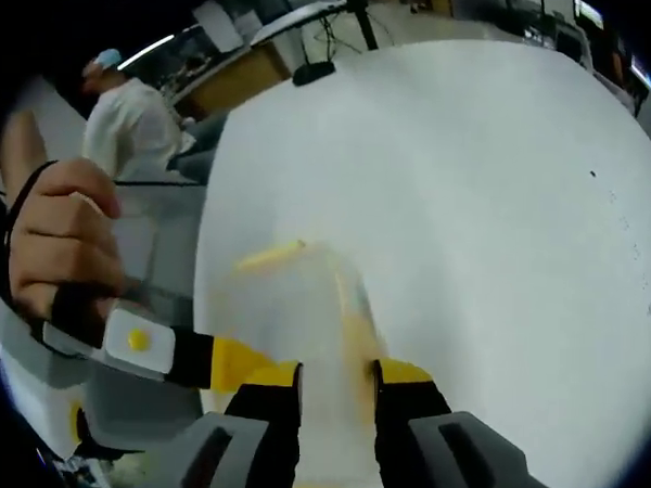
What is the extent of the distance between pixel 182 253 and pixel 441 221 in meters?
0.360

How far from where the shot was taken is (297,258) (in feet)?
0.793

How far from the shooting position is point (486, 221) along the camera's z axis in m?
0.183

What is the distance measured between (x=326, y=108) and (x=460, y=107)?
21.7 cm

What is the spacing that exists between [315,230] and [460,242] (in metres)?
0.149

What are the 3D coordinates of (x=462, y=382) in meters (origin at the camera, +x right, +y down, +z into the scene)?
(0.112, 0.113, 0.139)

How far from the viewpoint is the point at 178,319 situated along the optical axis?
27.3 centimetres

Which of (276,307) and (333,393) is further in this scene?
(276,307)

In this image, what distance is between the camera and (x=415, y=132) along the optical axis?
25.5 cm

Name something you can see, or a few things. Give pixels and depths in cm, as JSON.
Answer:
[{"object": "side latch", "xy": [359, 349], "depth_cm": 18.3}, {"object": "container", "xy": [300, 354], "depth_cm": 19.9}]

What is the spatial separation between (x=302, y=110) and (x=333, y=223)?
0.261 meters

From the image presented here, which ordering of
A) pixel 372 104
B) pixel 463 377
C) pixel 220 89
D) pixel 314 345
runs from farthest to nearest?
pixel 220 89 → pixel 372 104 → pixel 314 345 → pixel 463 377

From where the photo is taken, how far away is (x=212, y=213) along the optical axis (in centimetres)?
33.6

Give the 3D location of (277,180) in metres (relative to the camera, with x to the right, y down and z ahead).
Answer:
(-0.067, -0.088, 0.304)

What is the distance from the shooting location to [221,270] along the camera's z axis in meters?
0.278

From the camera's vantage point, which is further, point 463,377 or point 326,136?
point 326,136

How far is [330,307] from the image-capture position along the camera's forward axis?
20.8 centimetres

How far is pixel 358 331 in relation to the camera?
7.48 inches
